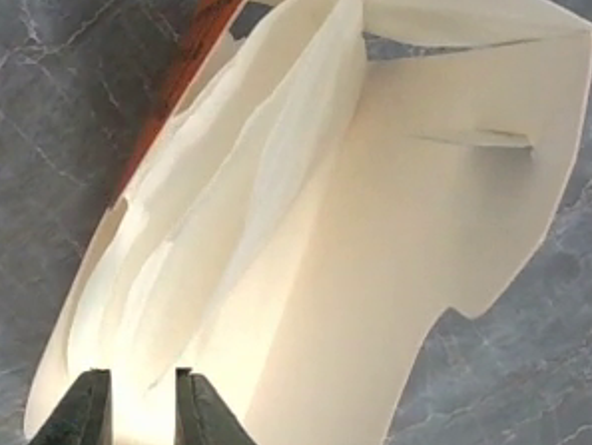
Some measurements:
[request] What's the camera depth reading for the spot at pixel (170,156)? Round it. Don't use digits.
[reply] Fourteen centimetres.
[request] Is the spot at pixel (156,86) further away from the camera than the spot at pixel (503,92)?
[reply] Yes.
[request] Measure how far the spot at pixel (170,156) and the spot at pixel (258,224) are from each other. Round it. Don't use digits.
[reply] Three centimetres.
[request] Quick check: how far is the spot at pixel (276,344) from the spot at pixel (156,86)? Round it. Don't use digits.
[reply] Eight centimetres.
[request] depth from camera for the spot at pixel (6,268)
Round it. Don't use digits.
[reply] Twenty-four centimetres.
